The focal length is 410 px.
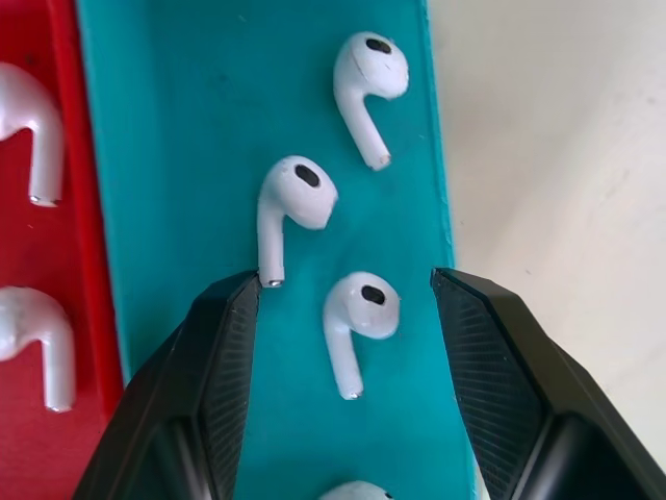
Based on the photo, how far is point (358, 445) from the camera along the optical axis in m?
0.11

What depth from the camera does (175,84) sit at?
11.2 cm

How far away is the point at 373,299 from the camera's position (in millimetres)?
104

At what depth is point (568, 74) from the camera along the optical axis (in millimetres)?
123

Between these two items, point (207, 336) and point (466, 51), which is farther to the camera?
point (466, 51)

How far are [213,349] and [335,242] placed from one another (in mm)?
53

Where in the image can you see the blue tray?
[177,125]

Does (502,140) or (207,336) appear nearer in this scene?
(207,336)

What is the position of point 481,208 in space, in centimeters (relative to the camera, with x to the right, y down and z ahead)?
(4.6, -1.2, 12.1)

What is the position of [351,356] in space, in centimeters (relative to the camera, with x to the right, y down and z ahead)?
(0.7, 2.8, 10.8)

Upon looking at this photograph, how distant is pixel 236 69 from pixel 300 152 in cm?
2.9

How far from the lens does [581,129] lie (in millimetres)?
124

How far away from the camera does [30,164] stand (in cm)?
10.8

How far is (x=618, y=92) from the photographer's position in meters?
0.12

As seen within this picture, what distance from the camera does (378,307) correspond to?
0.338 feet

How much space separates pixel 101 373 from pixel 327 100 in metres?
0.09

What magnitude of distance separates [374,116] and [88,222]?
75mm

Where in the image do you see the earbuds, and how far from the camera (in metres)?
(354,318), 0.103 metres
